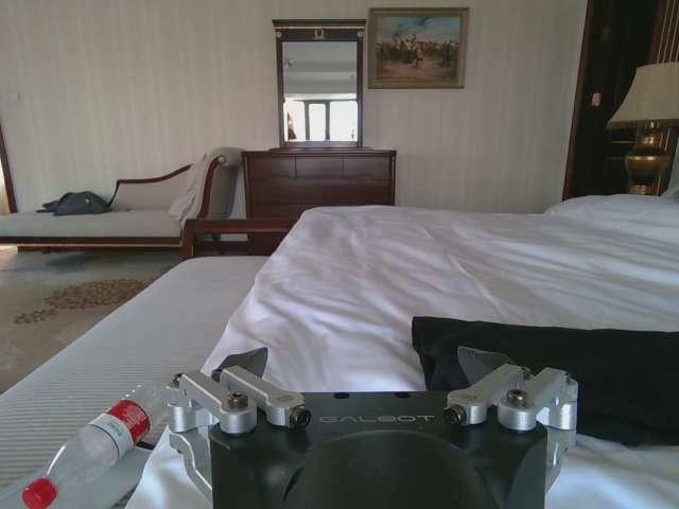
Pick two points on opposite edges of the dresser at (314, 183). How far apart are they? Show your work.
Physical size ≈ 114.2 cm
Endpoints: (245, 183), (395, 183)
Size in pixels = 395 − 245 = 150 px
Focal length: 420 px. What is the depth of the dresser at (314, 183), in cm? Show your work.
Depth = focal length × physical size ÷ size in pixels = 420 × 114.2 ÷ 150 = 319.8 cm
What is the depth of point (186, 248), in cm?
173.2
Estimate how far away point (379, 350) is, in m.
0.500
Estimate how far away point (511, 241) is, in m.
1.067
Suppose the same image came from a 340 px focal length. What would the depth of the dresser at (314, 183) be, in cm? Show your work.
Depth = focal length × physical size ÷ size in pixels = 340 × 114.2 ÷ 150 = 258.9 cm
